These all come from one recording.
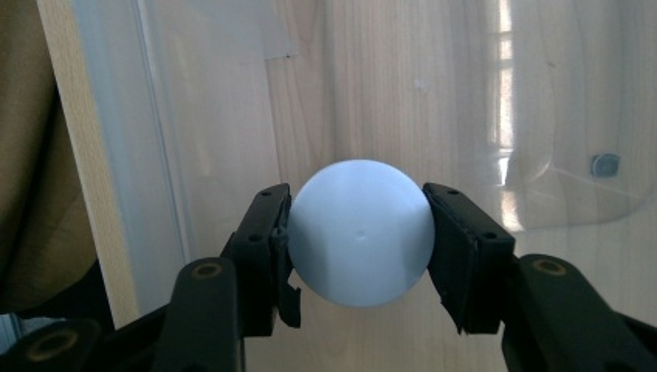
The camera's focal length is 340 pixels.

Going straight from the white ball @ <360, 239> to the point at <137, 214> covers 13.1 centimetres.
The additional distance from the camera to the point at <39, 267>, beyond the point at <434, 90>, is 9.0 centimetres.
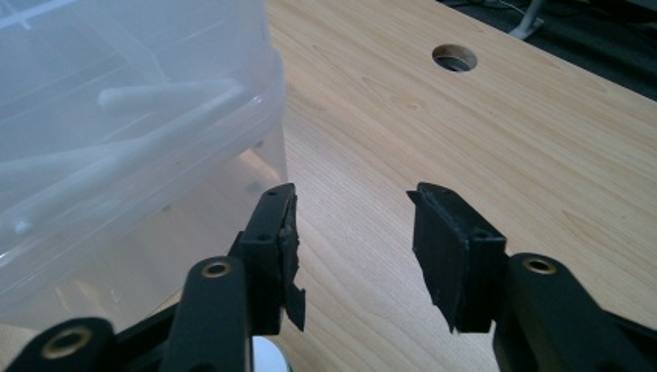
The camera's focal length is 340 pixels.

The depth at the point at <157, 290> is 21.8 centimetres.
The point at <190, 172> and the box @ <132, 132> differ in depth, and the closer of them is the box @ <132, 132>.
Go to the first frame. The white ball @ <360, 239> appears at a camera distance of 8.9 centimetres.
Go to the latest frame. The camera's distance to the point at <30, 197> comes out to 12.0 centimetres.
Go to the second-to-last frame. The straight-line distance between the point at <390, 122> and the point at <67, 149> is 18.9 centimetres.
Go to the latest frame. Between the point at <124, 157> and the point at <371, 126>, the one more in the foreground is the point at <124, 157>.
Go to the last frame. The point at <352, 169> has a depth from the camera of 28.4 centimetres.
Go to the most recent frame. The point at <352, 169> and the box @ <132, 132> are 17.8 centimetres apart.
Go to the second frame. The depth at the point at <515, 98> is 33.6 centimetres.
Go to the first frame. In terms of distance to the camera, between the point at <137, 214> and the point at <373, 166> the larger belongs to the point at <137, 214>.
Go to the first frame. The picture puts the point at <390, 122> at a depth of 15.2 centimetres.
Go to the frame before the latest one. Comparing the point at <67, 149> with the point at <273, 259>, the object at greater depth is the point at <67, 149>.
